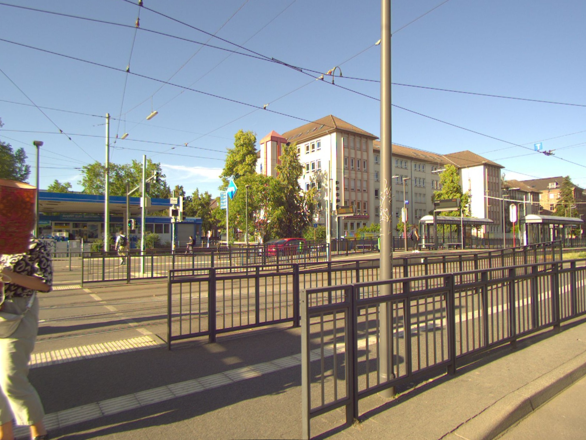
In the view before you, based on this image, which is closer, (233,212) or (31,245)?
(31,245)

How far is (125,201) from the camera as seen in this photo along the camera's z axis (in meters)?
36.3

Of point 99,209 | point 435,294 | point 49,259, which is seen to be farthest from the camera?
point 99,209

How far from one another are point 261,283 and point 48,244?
8.17 meters

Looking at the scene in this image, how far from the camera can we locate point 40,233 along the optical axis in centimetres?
244

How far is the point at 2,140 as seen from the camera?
4243 centimetres

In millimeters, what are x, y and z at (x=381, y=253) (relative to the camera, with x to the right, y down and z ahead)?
(784, 286, 3262)

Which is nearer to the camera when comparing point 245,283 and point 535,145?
point 245,283

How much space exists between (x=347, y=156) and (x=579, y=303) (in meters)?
52.7

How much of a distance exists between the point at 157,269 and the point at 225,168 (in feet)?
167

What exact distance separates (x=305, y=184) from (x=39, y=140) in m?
50.9

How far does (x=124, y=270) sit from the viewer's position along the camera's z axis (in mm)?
13348

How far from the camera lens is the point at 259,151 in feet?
209

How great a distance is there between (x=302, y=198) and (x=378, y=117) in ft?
165

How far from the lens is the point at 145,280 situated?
10.9 m

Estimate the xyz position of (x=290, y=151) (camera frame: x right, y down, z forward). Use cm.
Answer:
(-32, -968, 5314)

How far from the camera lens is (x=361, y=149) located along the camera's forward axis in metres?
59.7

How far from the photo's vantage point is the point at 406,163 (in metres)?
76.9

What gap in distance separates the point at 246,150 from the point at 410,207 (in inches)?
1434

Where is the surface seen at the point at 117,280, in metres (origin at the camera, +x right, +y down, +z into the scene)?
(-5.30, 1.76, 10.61)

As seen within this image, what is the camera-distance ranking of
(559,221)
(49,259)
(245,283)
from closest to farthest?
(49,259), (245,283), (559,221)

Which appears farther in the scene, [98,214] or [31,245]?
[98,214]

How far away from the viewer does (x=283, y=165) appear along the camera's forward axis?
175ft
